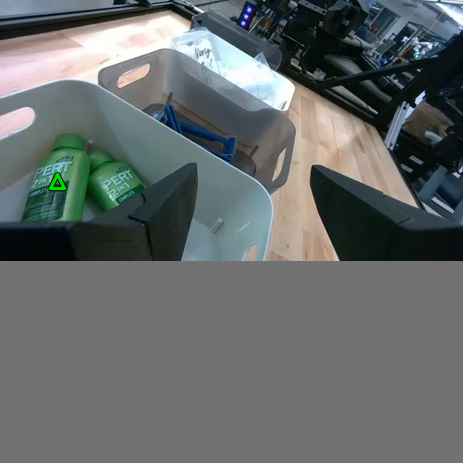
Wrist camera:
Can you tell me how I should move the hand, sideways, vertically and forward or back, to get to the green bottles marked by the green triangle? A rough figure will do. Left by 15 cm, down by 5 cm, forward by 7 cm.
